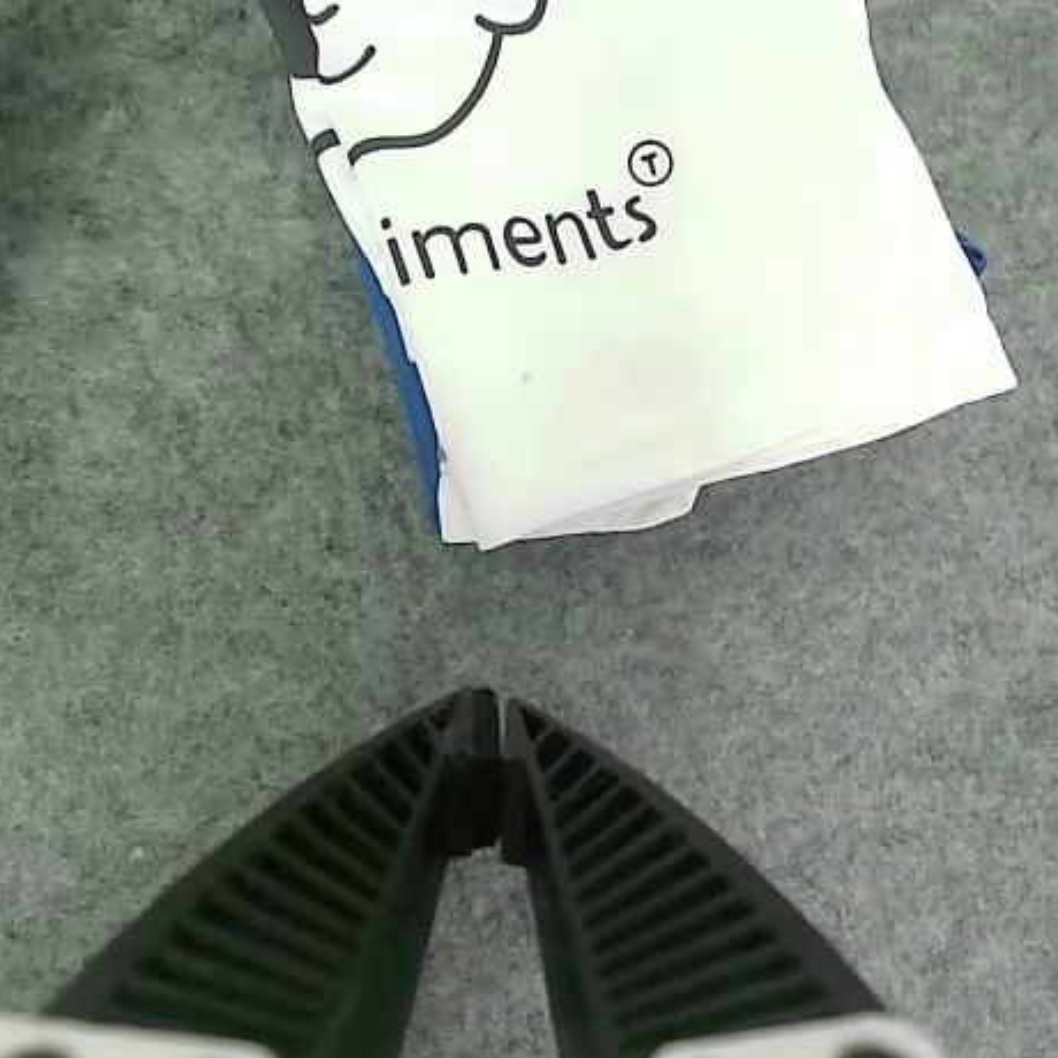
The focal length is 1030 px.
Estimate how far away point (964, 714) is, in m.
0.31
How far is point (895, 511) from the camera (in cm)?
30.8
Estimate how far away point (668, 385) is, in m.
0.26
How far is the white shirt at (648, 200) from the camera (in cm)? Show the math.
Physical size ~ 14.4 cm
Opposite edges: (371, 292), (899, 117)
Size in pixels = sqrt((899 - 371)**2 + (292 - 117)**2) = 556 px
Depth = focal length * physical size / size in pixels = 1030 * 14.4 / 556 = 26.7 cm
